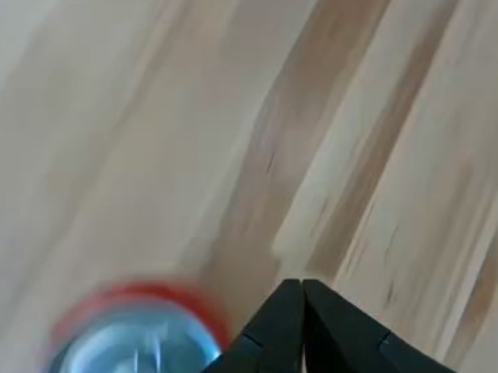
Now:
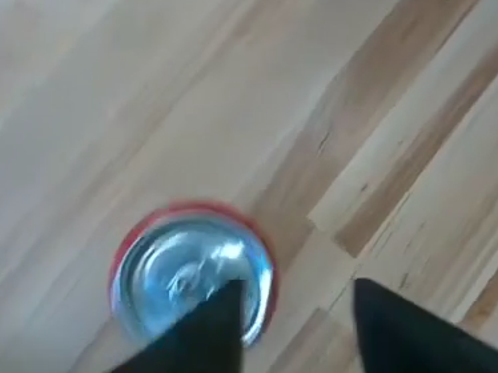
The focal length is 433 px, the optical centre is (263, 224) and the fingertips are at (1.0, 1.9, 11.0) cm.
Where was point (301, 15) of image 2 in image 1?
[218, 35]
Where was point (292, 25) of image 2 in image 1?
[211, 48]
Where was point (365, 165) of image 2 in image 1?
[321, 179]
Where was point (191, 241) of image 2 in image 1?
[119, 336]
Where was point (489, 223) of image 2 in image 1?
[465, 212]
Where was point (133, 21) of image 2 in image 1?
[38, 84]
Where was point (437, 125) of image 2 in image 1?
[388, 120]
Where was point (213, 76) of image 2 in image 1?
[137, 120]
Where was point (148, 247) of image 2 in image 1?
[70, 350]
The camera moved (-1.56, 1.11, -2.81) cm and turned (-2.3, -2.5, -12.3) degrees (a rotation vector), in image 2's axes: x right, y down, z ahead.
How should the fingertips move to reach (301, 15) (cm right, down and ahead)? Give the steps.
Match in image 1: (218, 35)
Lens distortion: small
Corrected for the turn = (218, 35) rotated by (2.3, 2.5, 12.3) degrees = (280, 11)
Parallax in x = 280 − 301 = -21 px
Pixels from centre = 280 − 263 = 17 px
Depth = (focal length × move right − pixels from centre × move ahead) ÷ parallax = (433 × (-1.56) − 17 × (-2.81)) ÷ (-21) = (-675.48 − (-47.77)) ÷ (-21) = -627.71 ÷ (-21) = 29.9 cm
Right of the camera ≈ 2.6 cm
Down from the camera ≈ -14.6 cm
From the fingertips = (right, down, depth) − fingertips = (2.6, -14.6, 29.9) − (1.0, 1.9, 11.0) = (1.6, -16.5, 18.9) cm
Between the fingers? no
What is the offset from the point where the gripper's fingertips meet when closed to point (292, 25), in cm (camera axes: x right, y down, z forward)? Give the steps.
Match in image 1: (211, 48)
Lens distortion: small
Corrected for the turn = (211, 48) rotated by (2.3, 2.5, 12.3) degrees = (270, 23)
Parallax in x = 270 − 292 = -22 px
Pixels from centre = 270 − 263 = 7 px
Depth = (focal length × move right − pixels from centre × move ahead) ÷ parallax = (433 × (-1.56) − 7 × (-2.81)) ÷ (-22) = (-675.48 − (-19.67)) ÷ (-22) = -655.81 ÷ (-22) = 29.8 cm
Right of the camera = (x − centre x) × depth ÷ focal length = (292 − 263) × 29.8 ÷ 433 = 2.0 cm
Down from the camera = (y − centre y) × depth ÷ focal length = (25 − 224) × 29.8 ÷ 433 = -13.7 cm
From the fingertips = (right, down, depth) − fingertips = (2.0, -13.7, 29.8) − (1.0, 1.9, 11.0) = (1.0, -15.6, 18.8) cm
Between the fingers? no
